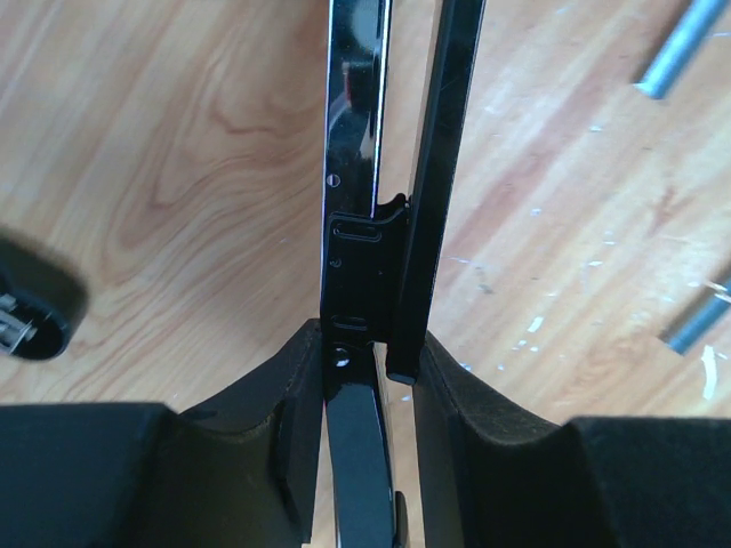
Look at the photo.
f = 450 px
Camera-to-spot at x=664, y=109 range, in millimetres? Leave out the unit.
179
Find the depth of the spot at x=42, y=412. In millimetres, please. Leave out the unit.
35
Report the depth value at the spot at x=420, y=211. In millimetres, please. Leave out the unit.
107
Which is closer to where the photo was taken from, the spot at x=613, y=129 or the spot at x=632, y=369?
spot at x=613, y=129
distance from camera to the spot at x=693, y=57, in millimetres? Leave out the unit.
173
Is the spot at x=436, y=378 less than 80 mm from the camera? Return a boolean.
false
what is distance between the spot at x=420, y=211 and the spot at x=632, y=369
In millimetres, please. Leave out the unit.
181
